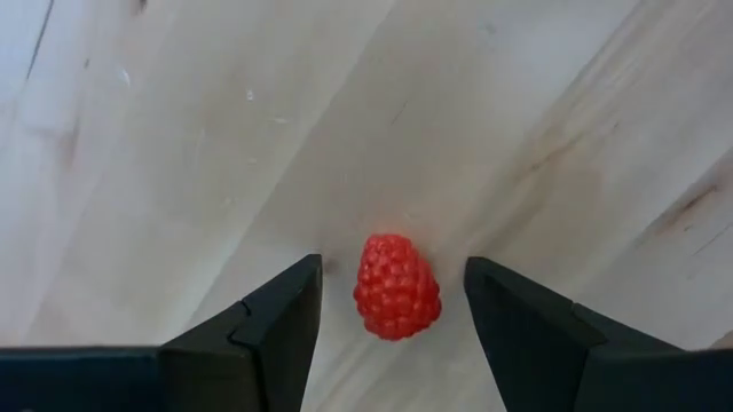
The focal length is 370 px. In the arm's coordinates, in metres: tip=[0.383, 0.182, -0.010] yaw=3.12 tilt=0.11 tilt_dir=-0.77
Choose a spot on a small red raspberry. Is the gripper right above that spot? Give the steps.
Small red raspberry: at (396, 285)
Spot straight below the gripper: (403, 273)
Offset right in the image ≈ -0.002 m
Offset up in the image ≈ 0.002 m
Image right, in the arm's axes = (cos(yaw), sin(yaw)) = (cos(3.12), sin(3.12)) = (-1.000, 0.022)
Image up, in the arm's axes = (-sin(yaw), cos(yaw)) = (-0.022, -1.000)
Move = offset right × image right + offset up × image up = -0.002 × (-1.000, 0.022) + 0.002 × (-0.022, -1.000) = (0.002, -0.002) m
New position = tip + move = (0.383, 0.182) + (0.002, -0.002) = (0.385, 0.180) m
Distance to move = √(0.002² + (-0.002)²) = 0.003 m
Lined up (within 0.02 m)? 0.003 < 0.02, so yes
